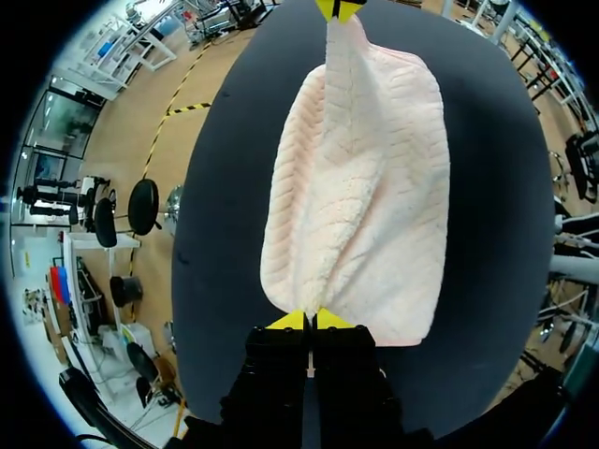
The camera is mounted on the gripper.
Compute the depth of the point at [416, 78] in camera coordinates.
15.3 cm
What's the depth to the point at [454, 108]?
18.8 cm
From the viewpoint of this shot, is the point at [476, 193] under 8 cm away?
no
